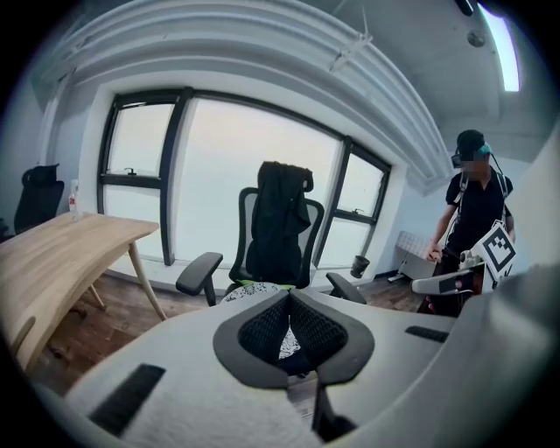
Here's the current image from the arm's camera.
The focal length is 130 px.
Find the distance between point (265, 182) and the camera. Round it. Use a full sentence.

Along the camera's viewing axis, point (265, 182) is 29in out.

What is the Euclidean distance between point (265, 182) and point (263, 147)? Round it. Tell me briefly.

Straight-line distance, point (265, 182) to point (263, 147): 24in.

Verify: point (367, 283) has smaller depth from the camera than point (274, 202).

nope

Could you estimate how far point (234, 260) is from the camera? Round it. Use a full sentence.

From the viewpoint of this photo, point (234, 260) is 53in away.

